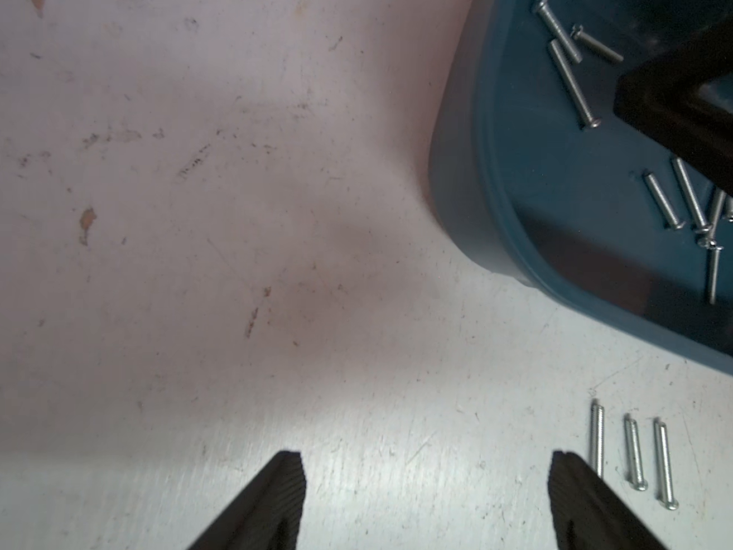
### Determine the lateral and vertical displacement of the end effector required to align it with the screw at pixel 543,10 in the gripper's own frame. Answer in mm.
55 right and 107 up

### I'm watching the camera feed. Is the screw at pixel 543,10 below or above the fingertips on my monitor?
above

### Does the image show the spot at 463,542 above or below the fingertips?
below

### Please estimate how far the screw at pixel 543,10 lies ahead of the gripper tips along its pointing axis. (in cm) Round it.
14

